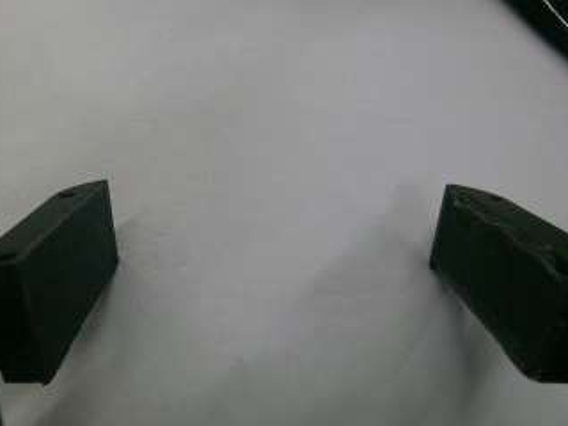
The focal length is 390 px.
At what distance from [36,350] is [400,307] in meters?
0.081

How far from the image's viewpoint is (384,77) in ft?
0.446

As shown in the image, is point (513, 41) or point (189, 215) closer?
point (189, 215)

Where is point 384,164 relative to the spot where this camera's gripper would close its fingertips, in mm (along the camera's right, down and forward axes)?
(30, -17, 8)

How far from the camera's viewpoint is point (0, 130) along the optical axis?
11.0 centimetres

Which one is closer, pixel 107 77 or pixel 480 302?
pixel 480 302

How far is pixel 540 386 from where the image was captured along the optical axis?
0.315 feet

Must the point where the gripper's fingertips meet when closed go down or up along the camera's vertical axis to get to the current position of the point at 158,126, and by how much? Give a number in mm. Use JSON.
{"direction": "up", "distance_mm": 29}

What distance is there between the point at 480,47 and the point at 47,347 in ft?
0.541

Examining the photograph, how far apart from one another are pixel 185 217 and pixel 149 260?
15 mm

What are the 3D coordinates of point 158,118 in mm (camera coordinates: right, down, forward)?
(-39, -30, 118)

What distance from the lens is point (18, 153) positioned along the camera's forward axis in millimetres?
107

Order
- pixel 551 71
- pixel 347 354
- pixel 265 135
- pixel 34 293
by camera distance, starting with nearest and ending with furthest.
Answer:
pixel 34 293 < pixel 347 354 < pixel 265 135 < pixel 551 71

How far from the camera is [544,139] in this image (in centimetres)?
13.2

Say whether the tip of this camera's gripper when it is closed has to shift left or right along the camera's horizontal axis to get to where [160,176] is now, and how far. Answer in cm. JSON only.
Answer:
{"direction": "left", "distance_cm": 3.6}

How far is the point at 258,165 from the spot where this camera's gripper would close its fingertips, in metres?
0.018

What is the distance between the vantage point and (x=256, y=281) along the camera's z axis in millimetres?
99

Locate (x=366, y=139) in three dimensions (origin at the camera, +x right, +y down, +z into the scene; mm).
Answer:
(25, -23, 123)

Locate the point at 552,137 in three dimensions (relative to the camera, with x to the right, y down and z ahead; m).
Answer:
(0.087, -0.025, 0.132)

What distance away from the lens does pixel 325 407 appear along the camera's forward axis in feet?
0.290

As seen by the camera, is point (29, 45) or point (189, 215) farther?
point (29, 45)

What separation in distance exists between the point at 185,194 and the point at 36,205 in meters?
0.041

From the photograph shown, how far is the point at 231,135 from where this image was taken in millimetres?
118

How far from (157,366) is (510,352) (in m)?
0.073

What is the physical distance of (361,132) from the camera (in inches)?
4.90

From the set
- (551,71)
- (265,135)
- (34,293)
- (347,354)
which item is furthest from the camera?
(551,71)

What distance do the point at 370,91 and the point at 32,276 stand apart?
0.113m
